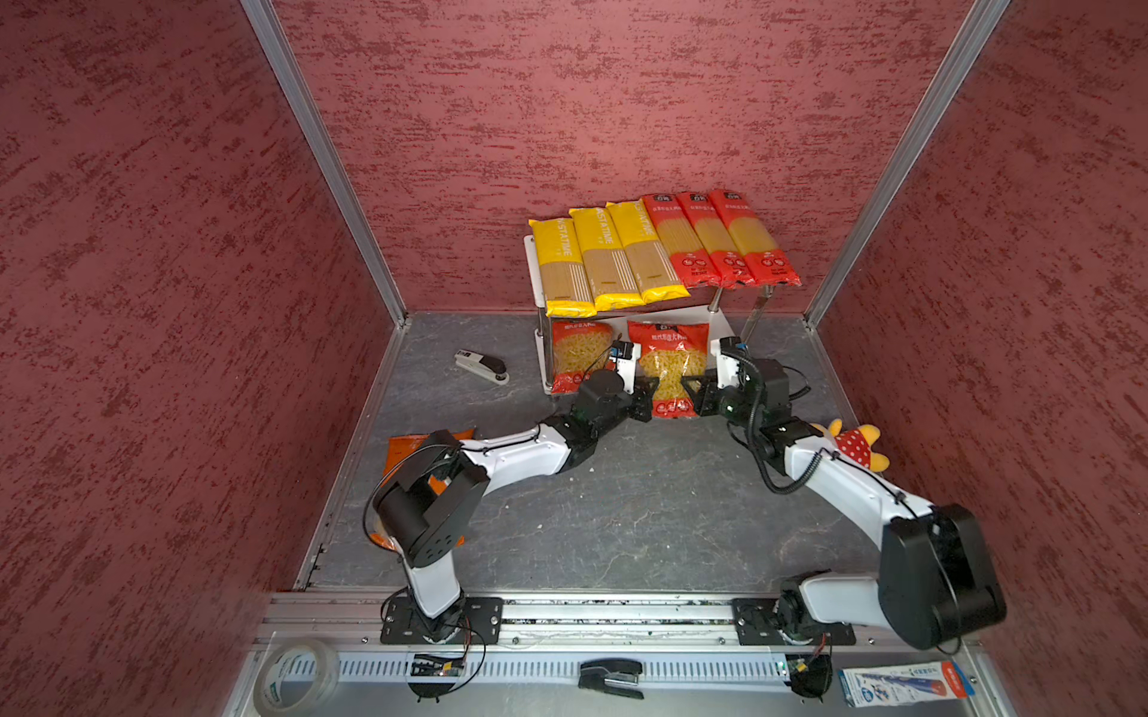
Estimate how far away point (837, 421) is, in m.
0.941
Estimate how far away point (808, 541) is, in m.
0.856
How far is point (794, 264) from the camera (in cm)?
113.2
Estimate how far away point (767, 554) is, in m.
0.834
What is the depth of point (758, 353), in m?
1.160
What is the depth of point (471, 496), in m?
0.471
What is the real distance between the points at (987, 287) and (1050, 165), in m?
0.192
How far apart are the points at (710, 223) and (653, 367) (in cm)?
31.5
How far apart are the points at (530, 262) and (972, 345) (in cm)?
80.5
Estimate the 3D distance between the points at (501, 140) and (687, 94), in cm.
37.3
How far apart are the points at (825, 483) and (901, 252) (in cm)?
65.0
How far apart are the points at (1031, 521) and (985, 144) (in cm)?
61.7
